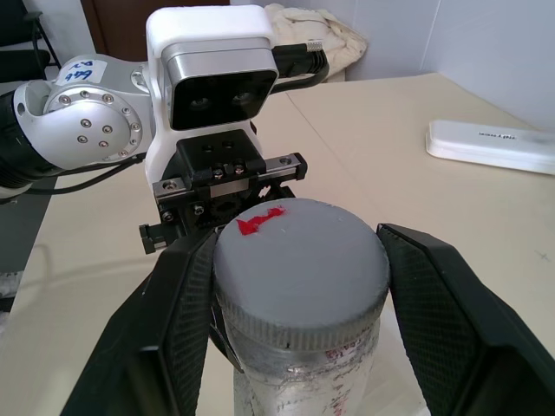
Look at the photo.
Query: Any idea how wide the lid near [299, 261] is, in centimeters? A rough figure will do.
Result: About 4 cm across.
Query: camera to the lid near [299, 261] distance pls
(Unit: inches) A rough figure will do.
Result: Maybe 4 in.
